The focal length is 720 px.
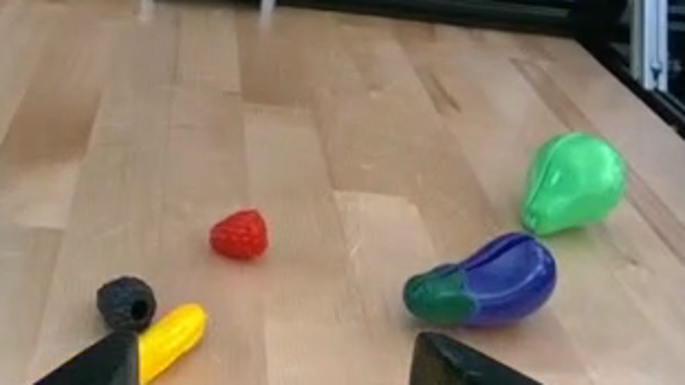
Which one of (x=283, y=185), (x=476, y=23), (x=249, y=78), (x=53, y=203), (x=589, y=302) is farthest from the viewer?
(x=476, y=23)

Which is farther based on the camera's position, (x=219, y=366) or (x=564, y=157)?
(x=564, y=157)

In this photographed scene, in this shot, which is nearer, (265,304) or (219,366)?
(219,366)

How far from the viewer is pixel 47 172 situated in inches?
14.16

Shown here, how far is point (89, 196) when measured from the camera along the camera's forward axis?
351 millimetres

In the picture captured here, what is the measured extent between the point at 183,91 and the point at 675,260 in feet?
1.006

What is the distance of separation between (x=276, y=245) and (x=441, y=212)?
0.347ft

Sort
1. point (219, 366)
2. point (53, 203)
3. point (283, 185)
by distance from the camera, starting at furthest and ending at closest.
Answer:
point (283, 185), point (53, 203), point (219, 366)

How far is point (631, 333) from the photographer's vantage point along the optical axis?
35.6 cm

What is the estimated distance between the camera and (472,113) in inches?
20.97

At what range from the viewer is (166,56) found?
51.6 cm

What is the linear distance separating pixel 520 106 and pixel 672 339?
0.243 m

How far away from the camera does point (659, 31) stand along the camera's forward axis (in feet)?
2.143

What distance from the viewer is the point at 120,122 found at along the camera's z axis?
421mm

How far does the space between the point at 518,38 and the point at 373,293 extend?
428 millimetres

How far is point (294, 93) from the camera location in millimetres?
503

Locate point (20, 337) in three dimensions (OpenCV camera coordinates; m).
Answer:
(-0.127, 0.057, 0.262)

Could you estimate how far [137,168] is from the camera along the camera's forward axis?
0.383m

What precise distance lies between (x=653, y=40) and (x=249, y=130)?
1.250 feet

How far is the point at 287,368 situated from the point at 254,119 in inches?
8.41

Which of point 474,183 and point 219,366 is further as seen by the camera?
point 474,183

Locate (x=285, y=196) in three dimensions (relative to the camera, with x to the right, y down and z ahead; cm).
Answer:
(-3.3, 0.3, 39.1)

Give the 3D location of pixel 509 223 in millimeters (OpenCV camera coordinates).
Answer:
(89, 18, 416)
